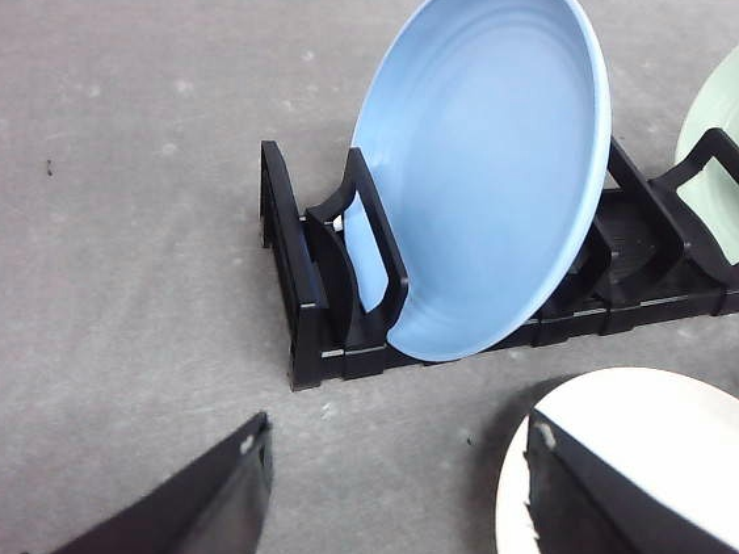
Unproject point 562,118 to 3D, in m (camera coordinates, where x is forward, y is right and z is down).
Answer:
(0.273, 0.089, -0.073)

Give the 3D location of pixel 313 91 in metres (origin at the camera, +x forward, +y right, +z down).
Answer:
(0.521, -0.048, -0.160)

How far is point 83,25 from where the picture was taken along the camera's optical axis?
0.532 meters

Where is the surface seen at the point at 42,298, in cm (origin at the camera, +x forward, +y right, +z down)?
(35.7, -18.8, 1.3)

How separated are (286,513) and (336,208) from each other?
0.607ft

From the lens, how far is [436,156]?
35.8 cm

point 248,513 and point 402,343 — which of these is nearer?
point 248,513

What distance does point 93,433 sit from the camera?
311mm

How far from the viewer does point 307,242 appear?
15.17 inches

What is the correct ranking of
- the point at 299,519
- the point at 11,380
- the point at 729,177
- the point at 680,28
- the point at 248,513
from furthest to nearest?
the point at 680,28 → the point at 729,177 → the point at 11,380 → the point at 299,519 → the point at 248,513

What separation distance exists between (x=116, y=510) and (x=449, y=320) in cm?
18.8

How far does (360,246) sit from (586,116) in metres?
0.169

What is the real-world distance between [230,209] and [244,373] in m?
0.131

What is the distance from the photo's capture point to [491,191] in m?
0.314

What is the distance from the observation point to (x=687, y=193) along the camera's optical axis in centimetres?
45.2

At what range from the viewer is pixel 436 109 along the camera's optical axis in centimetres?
36.1

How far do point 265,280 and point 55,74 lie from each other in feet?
0.851

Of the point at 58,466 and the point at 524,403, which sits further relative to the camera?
the point at 524,403

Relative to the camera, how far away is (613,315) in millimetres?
379

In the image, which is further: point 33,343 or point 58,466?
point 33,343

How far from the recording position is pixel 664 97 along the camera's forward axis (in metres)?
0.582

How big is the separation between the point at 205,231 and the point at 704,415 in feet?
1.098

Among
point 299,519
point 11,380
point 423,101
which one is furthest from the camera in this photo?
point 423,101
